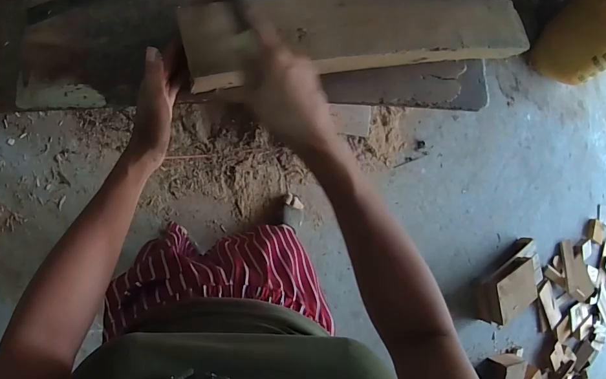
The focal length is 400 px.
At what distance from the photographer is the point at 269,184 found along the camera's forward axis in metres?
1.344

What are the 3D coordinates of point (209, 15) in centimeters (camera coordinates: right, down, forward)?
(-9.8, -19.7, 40.9)

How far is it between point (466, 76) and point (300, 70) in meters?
0.383

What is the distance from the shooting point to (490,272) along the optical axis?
1.514m

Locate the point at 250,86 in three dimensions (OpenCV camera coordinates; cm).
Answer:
(-4.7, -9.6, 36.0)

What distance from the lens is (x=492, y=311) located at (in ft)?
4.869

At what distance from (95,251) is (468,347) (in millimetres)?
1710

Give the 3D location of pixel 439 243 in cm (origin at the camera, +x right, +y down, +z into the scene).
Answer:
(55.5, 20.7, 152.1)

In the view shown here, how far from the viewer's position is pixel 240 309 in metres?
0.397

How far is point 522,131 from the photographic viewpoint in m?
1.685

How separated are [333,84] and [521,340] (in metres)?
1.794

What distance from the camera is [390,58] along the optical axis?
491mm

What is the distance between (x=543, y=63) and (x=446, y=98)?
1702 mm

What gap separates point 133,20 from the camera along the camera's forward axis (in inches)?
17.79

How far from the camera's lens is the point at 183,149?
1258mm

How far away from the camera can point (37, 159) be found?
112.5 centimetres
